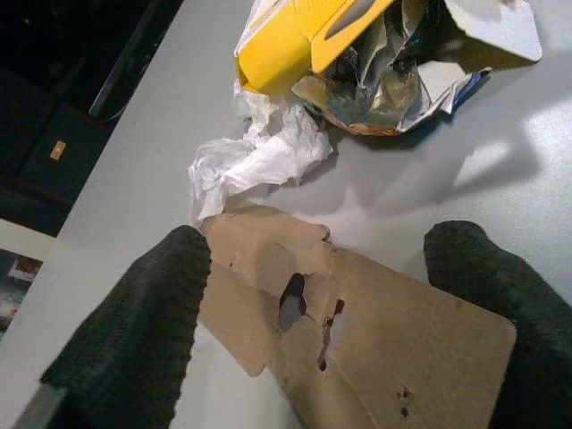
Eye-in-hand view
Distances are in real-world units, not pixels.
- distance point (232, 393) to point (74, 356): 8.8 cm
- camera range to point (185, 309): 8.1 cm
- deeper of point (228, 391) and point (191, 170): point (191, 170)
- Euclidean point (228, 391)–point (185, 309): 7.0 cm
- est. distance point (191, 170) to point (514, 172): 12.8 cm
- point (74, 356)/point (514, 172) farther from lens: point (514, 172)
